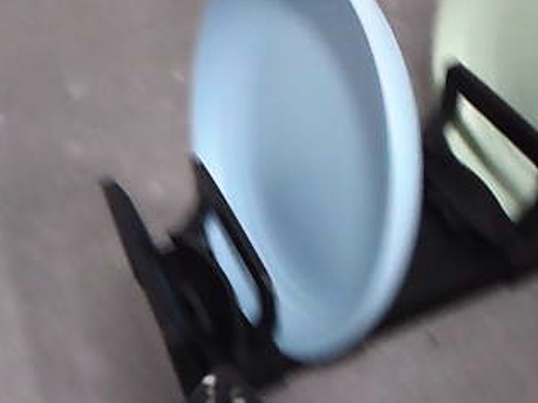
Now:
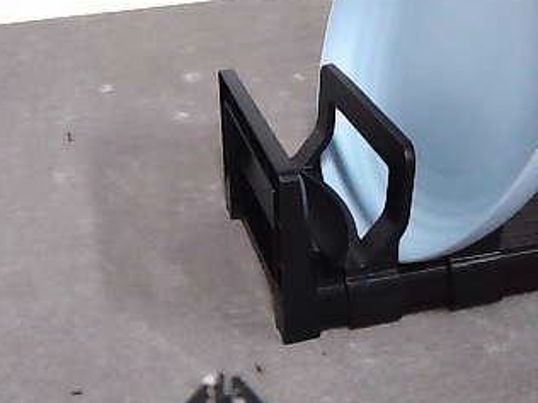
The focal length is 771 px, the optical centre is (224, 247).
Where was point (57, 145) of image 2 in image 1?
out of view
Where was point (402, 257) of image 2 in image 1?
[284, 351]
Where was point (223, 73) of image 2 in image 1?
[102, 178]
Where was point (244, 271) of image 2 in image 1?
[154, 346]
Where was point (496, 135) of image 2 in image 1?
[338, 242]
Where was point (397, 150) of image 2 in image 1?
[256, 271]
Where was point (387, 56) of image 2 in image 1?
[246, 129]
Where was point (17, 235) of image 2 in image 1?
out of view
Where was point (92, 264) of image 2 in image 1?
[24, 360]
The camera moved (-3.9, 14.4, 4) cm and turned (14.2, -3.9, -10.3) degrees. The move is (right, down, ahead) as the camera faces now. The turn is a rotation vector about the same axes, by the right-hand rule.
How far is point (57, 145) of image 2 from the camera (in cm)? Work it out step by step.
Same point in image 1: out of view, so can't triangulate
Estimated depth ≈ 49.8 cm
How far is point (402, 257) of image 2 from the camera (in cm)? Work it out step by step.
Same point in image 1: (284, 351)
Lens distortion: small
With the camera's turn undone = (284, 351) rotated by (-14.2, 3.9, 10.3) degrees = (304, 572)
Shift in y = 572 − 257 = 315 px
Pixels from centre = 572 − 247 = 325 px
Depth = (focal length × move down − pixels from centre × move ahead) / shift = (771 × 14.4 − 325 × 4) / 315 = (11102.4 − 1300) / 315 = 9802.4 / 315 = 31.1 cm
